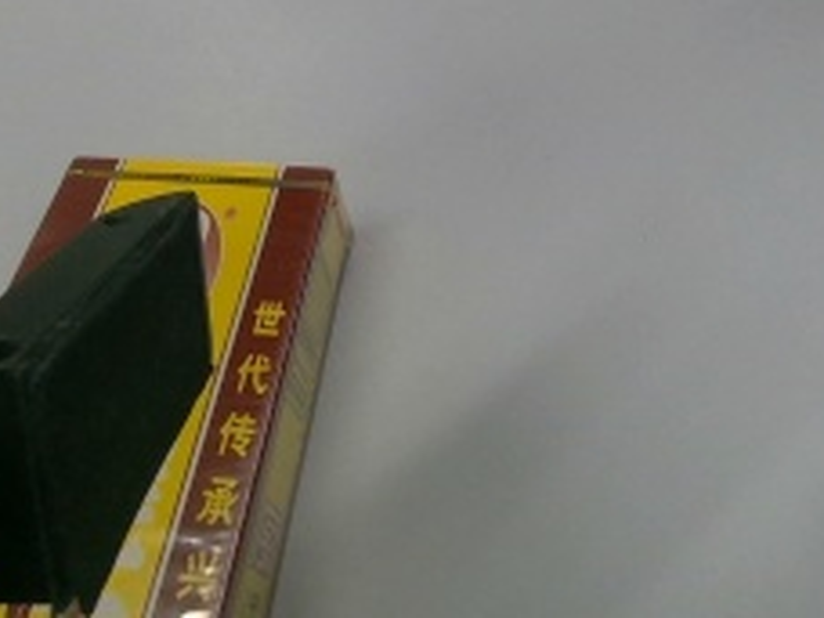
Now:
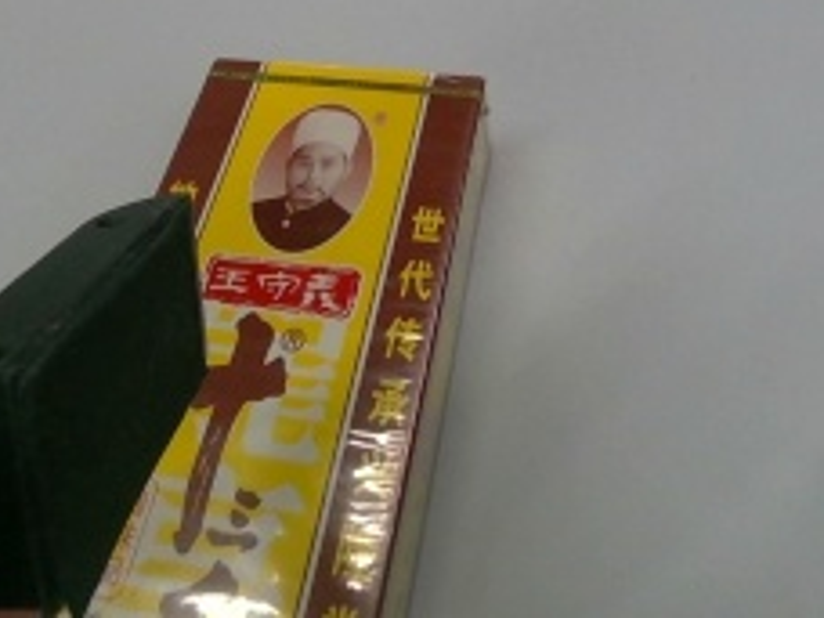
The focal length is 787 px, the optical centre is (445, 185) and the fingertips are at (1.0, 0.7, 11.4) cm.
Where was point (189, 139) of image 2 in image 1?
[42, 238]
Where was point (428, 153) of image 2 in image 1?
[274, 246]
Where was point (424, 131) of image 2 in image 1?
[272, 224]
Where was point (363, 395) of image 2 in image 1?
[193, 495]
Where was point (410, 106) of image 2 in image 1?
[259, 200]
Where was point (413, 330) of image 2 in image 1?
[248, 425]
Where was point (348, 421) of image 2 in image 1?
[177, 522]
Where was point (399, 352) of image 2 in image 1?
[232, 448]
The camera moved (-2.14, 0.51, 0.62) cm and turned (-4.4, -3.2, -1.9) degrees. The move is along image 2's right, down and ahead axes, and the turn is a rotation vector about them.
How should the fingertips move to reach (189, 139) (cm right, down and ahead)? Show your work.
In image 1: (42, 238)
Lens distortion: small
With the camera's turn undone = (42, 238) rotated by (4.4, 3.2, 1.9) degrees = (96, 165)
Parallax in x = 96 - 189 = -93 px
Pixels from centre = 96 - 445 = -349 px
Depth = (focal length · move right - pixels from centre · move ahead) / parallax = (787 · (-2.14) - (-349) · 0.62) / (-93) = (-1684.18 - (-216.38)) / (-93) = -1467.8 / (-93) = 15.8 cm
Right of the camera = (x - centre x) · depth / focal length = (189 - 445) · 15.8 / 787 = -5.1 cm
Down from the camera = (y - centre y) · depth / focal length = (139 - 185) · 15.8 / 787 = -0.9 cm
Offset = (right, down, depth) - fingertips = (-5.1, -0.9, 15.8) - (1.0, 0.7, 11.4) = (-6.1, -1.6, 4.4) cm
Is that point where the fingertips would close? no
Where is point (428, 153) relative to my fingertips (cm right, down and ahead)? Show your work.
In image 1: (274, 246)
Lens distortion: small
With the camera's turn undone = (274, 246) rotated by (4.4, 3.2, 1.9) degrees = (319, 180)
Parallax in x = 319 - 428 = -109 px
Pixels from centre = 319 - 445 = -126 px
Depth = (focal length · move right - pixels from centre · move ahead) / parallax = (787 · (-2.14) - (-126) · 0.62) / (-109) = (-1684.18 - (-78.12)) / (-109) = -1606.06 / (-109) = 14.7 cm
Right of the camera = (x - centre x) · depth / focal length = (428 - 445) · 14.7 / 787 = -0.3 cm
Down from the camera = (y - centre y) · depth / focal length = (153 - 185) · 14.7 / 787 = -0.6 cm
Offset = (right, down, depth) - fingertips = (-0.3, -0.6, 14.7) - (1.0, 0.7, 11.4) = (-1.3, -1.3, 3.3) cm
Is that point where the fingertips would close? no
